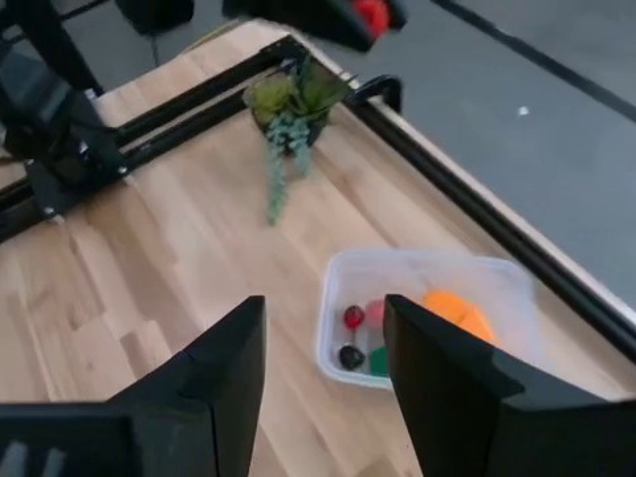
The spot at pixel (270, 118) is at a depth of 53.0 centimeters.
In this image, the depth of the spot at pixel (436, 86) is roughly 188.1 centimeters.
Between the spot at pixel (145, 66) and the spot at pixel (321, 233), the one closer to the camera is the spot at pixel (321, 233).
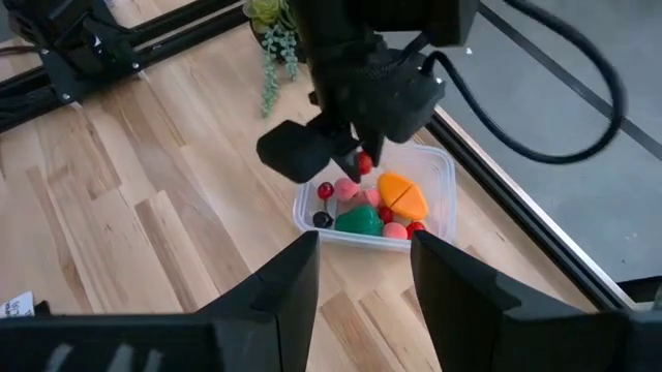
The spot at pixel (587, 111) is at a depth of 161.3 centimeters.
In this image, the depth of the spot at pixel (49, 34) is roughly 42.2 centimeters.
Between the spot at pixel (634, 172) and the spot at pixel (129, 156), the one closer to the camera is the spot at pixel (129, 156).
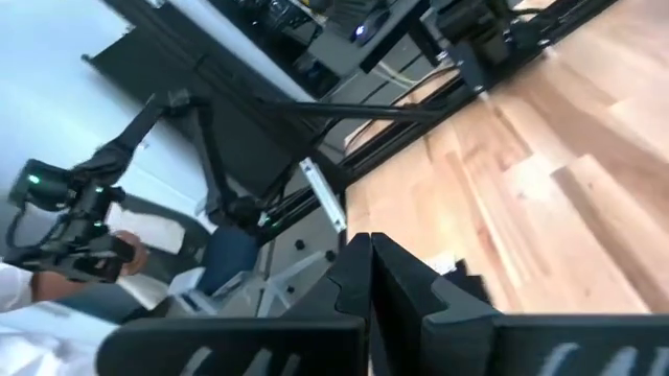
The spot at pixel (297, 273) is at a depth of 208.8 centimeters.
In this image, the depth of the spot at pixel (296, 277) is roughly 210.2 centimeters.
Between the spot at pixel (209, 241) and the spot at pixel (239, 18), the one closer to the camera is the spot at pixel (209, 241).
